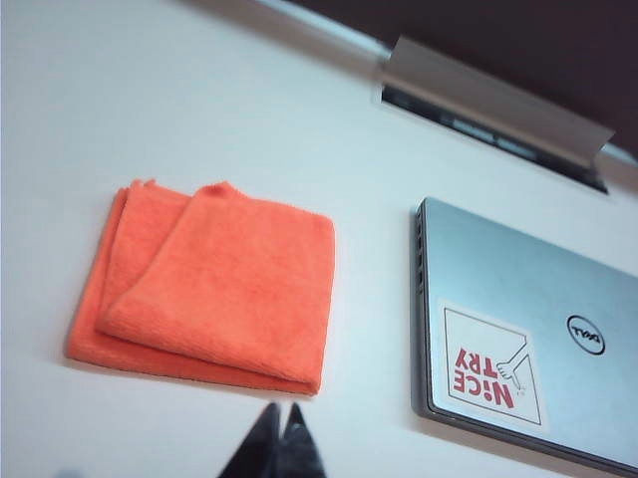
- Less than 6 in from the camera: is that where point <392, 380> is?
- nope
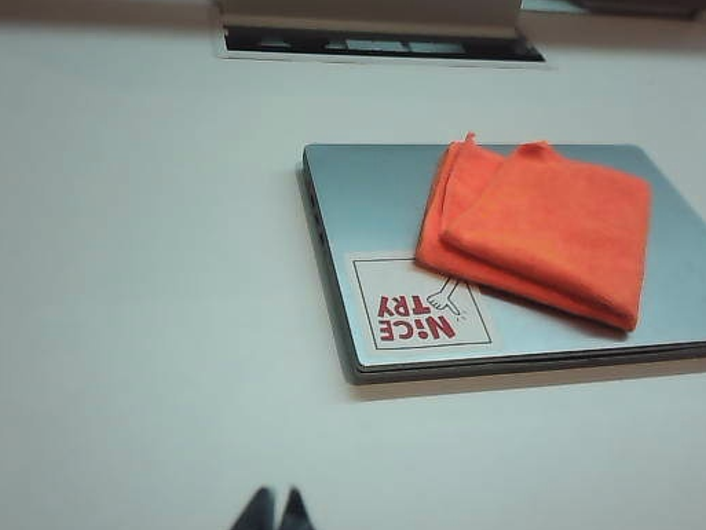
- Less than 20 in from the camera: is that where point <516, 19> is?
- nope
